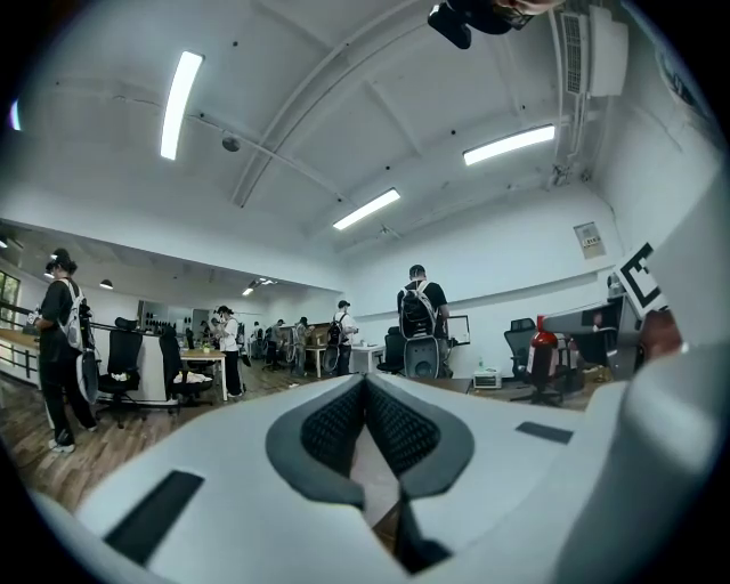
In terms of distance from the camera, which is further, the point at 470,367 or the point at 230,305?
the point at 230,305

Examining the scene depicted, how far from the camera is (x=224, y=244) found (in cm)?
238.0

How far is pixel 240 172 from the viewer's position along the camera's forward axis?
205.2 centimetres

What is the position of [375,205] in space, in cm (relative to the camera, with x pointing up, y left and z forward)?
(125.3, -17.3, 234.4)

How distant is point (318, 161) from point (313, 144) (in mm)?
292

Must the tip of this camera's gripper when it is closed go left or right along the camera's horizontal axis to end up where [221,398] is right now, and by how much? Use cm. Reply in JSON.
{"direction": "left", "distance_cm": 231.3}

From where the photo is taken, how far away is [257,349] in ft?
16.39

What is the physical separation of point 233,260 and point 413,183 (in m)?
3.28

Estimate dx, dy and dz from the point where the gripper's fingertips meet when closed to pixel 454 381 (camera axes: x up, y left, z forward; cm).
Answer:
(-45.9, -51.0, 74.5)

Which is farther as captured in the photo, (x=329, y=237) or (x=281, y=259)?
(x=329, y=237)

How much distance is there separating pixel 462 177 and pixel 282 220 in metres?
3.50

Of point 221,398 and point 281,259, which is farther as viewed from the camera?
point 281,259

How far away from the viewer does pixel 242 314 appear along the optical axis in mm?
4803

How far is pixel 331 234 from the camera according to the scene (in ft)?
12.77

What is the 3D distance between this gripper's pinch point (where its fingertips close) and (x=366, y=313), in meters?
3.98

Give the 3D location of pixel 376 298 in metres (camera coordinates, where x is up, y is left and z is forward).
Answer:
(-0.143, -0.300, 3.928)

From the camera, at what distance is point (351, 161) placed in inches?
85.77

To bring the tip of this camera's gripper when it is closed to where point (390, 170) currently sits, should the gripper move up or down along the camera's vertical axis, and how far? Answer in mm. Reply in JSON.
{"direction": "up", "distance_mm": 1913}

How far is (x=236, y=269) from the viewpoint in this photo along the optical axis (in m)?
2.52

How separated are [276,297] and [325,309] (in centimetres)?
191.1

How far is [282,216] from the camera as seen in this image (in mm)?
3196

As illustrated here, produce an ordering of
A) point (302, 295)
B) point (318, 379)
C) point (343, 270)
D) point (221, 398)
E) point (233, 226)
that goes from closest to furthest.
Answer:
1. point (221, 398)
2. point (233, 226)
3. point (318, 379)
4. point (343, 270)
5. point (302, 295)

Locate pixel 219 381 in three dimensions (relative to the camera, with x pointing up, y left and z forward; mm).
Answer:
(-1936, 3112, 2826)

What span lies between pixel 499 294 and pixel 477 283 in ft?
1.36

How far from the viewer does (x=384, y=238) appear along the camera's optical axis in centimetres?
390.3

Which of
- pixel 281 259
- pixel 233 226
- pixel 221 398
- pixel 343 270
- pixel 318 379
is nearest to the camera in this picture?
pixel 221 398

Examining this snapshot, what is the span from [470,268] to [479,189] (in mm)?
1375
